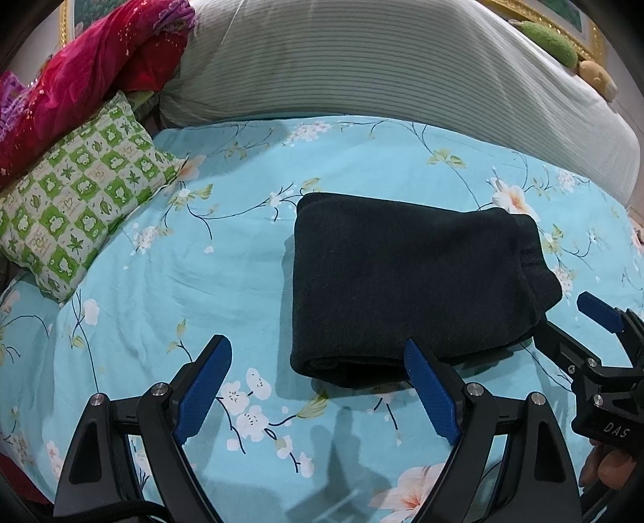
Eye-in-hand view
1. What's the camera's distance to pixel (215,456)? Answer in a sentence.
Seen from the camera, pixel (215,456) lies at a depth of 0.148 m.
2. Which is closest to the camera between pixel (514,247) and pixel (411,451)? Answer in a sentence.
Of pixel (514,247) and pixel (411,451), the shallower in depth is pixel (411,451).
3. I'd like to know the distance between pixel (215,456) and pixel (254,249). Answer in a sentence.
The real-world distance between pixel (215,456) and pixel (254,249) is approximately 0.225 m.
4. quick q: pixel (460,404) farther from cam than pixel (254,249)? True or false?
False
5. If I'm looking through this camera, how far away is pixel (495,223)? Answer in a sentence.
In this image, the depth of pixel (495,223) is roughly 0.202 m.
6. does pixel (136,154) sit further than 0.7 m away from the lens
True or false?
False
